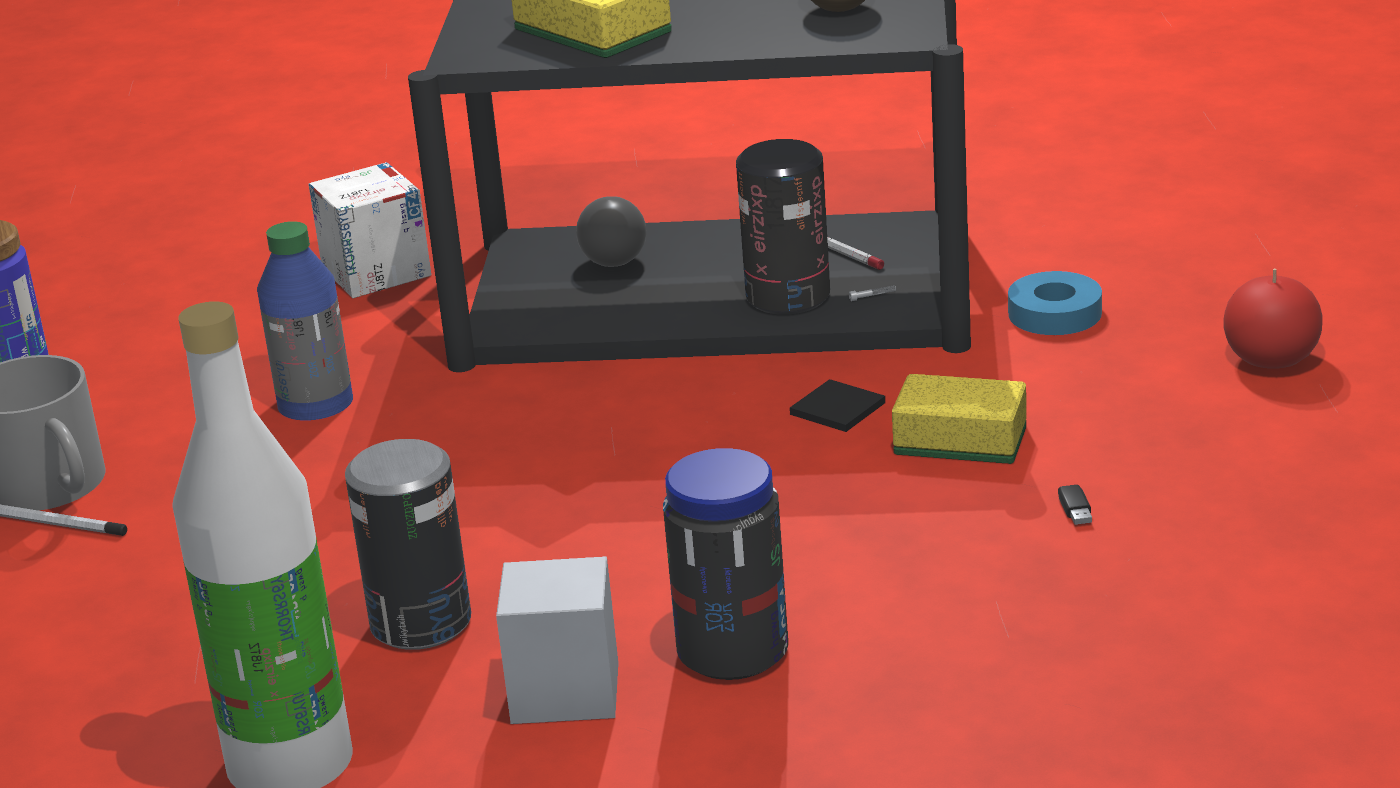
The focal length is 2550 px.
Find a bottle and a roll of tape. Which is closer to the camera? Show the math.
Bottle: at (255, 578), depth ≈ 142.9 cm
Roll of tape: at (1054, 303), depth ≈ 194.2 cm
Compare the depths: 142.9 < 194.2
Closer: bottle
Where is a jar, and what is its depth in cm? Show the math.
Pixel: (725, 563)
Edge pixels: (716, 449), (733, 679)
Apparent span = √((733 − 716)² + (679 − 449)²) = 231 px
Actual span ≈ 14.1 cm
Depth = focal length × actual span ÷ apparent span = 2550 × 14.1 ÷ 231 = 155.6 cm
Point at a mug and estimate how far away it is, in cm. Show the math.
Pixel: (48, 434)
Edge pixels: (52, 355), (52, 507)
Apparent span = 507 − 355 = 152 px
Actual span ≈ 11.6 cm
Depth = focal length × actual span ÷ apparent span = 2550 × 11.6 ÷ 152 = 194.6 cm
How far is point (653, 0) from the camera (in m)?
1.868
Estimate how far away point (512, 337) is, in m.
1.967
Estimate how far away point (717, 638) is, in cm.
155.2
